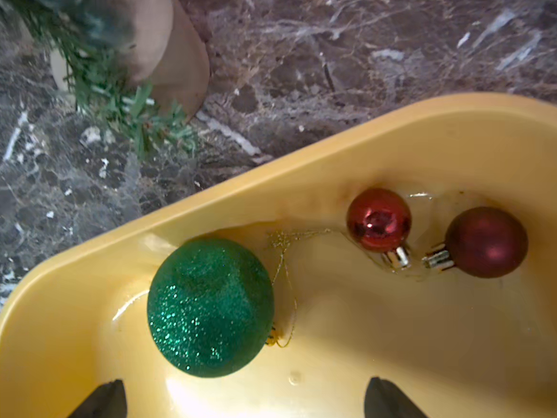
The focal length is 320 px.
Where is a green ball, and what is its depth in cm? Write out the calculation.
Location: (211, 291)
Edge pixels: (147, 307), (273, 307)
Apparent size = 273 - 147 = 126 px
Actual size ≈ 5.3 cm
Distance = focal length × actual size / apparent size = 320 × 5.3 / 126 = 13.5 cm
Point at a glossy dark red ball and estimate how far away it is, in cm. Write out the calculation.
Location: (380, 212)
Edge pixels: (357, 197), (402, 242)
Apparent size = √((402 - 357)² + (242 - 197)²) = 64 px
Actual size ≈ 2.7 cm
Distance = focal length × actual size / apparent size = 320 × 2.7 / 64 = 13.5 cm
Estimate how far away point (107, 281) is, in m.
0.17
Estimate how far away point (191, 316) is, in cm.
12.7
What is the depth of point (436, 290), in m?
0.15
